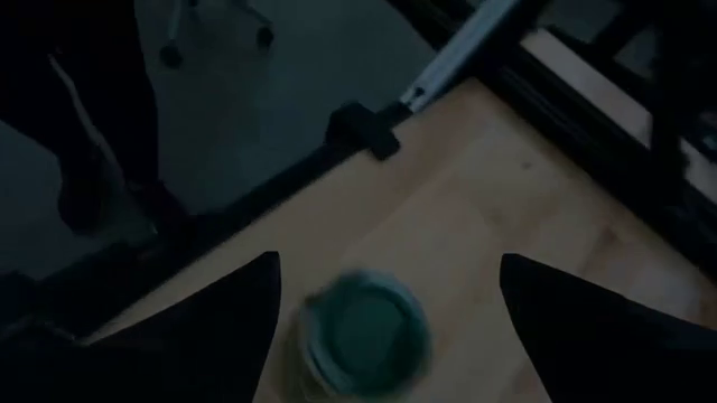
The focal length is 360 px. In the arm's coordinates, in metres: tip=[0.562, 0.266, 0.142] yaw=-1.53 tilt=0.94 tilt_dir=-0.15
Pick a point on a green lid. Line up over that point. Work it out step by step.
Green lid: pixel (364, 335)
Spot straight below the gripper: (369, 294)
Error right in the image: about -0.002 m
Error up in the image: about -0.015 m
Image right, in the arm's axes = (cos(yaw), sin(yaw)) = (cos(-1.53), sin(-1.53)) = (0.041, -0.999)
Image up, in the arm's axes = (-sin(yaw), cos(yaw)) = (0.999, 0.041)
Move = error right * image right + error up * image up = -0.002 * (0.041, -0.999) + (-0.015) * (0.999, 0.041) = (-0.015, 0.001) m
Goal = tip + move = (0.562, 0.266) + (-0.015, 0.001) = (0.547, 0.267) m
Distance to move = sqrt((-0.015)^2 + 0.001^2) = 0.015 m
Lined up before moving (within 0.02 m)? 0.015 < 0.02, so yes
